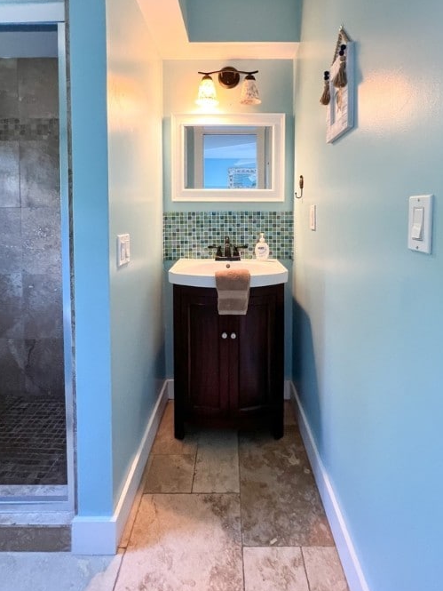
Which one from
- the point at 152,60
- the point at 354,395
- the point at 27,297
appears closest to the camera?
the point at 354,395

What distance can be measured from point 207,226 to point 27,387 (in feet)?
5.15

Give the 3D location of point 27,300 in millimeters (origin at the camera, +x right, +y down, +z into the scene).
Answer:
(-1238, 36, 2913)

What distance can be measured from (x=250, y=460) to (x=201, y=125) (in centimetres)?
196

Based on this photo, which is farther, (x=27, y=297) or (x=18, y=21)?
(x=27, y=297)

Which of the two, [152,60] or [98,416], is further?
[152,60]

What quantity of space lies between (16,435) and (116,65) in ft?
6.17

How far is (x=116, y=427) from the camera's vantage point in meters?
1.68

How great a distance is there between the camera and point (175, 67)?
9.09ft

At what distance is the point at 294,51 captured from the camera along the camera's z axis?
2633 mm

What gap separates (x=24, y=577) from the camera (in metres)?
1.50

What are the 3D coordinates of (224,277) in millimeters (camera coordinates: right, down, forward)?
(13, -83, 2147)

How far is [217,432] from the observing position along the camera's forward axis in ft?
8.33

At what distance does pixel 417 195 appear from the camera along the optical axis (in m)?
0.92

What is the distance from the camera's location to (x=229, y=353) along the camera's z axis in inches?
91.4

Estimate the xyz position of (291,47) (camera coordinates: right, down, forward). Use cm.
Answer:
(40, -139, 257)

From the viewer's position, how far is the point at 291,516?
5.82ft

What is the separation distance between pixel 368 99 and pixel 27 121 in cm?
229

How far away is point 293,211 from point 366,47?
1.56m

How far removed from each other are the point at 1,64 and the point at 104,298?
2058 millimetres

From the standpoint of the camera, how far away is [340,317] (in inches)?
63.5

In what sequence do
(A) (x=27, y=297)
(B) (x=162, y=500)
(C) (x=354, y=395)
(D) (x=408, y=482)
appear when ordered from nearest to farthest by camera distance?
(D) (x=408, y=482) < (C) (x=354, y=395) < (B) (x=162, y=500) < (A) (x=27, y=297)

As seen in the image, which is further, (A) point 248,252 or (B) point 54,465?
(A) point 248,252
